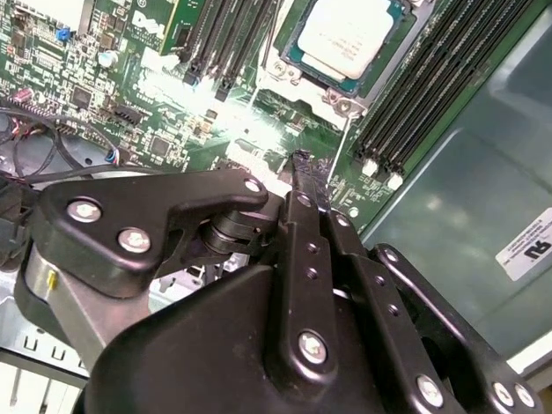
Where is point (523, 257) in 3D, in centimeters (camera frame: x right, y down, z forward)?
(10.0, 2.0, 14.1)

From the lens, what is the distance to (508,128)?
180 millimetres

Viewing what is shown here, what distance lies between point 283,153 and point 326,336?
7.33 inches

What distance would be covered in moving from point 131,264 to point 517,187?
167mm

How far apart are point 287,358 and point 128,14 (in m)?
0.22

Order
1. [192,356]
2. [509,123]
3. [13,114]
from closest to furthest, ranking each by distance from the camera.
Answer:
[192,356]
[509,123]
[13,114]

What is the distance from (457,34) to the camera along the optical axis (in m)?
0.20

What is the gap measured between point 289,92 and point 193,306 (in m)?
0.17

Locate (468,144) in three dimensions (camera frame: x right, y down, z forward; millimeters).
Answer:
(113, -37, 204)

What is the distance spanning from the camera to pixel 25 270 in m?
0.08

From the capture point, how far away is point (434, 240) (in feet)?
0.64

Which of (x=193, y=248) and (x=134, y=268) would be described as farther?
(x=193, y=248)

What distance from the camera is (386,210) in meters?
0.26

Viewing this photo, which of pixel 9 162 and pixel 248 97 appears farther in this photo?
pixel 9 162

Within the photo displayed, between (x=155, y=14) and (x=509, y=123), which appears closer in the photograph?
(x=509, y=123)

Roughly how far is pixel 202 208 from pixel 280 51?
0.15 meters

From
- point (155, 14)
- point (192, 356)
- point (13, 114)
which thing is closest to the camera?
point (192, 356)

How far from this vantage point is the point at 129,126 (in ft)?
0.78

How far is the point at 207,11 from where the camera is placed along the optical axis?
0.637 ft

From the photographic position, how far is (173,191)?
3.58 inches

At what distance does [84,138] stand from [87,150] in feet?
0.06

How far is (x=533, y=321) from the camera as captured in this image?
0.12 meters

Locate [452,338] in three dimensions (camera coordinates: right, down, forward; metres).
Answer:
(0.048, 0.036, 0.095)
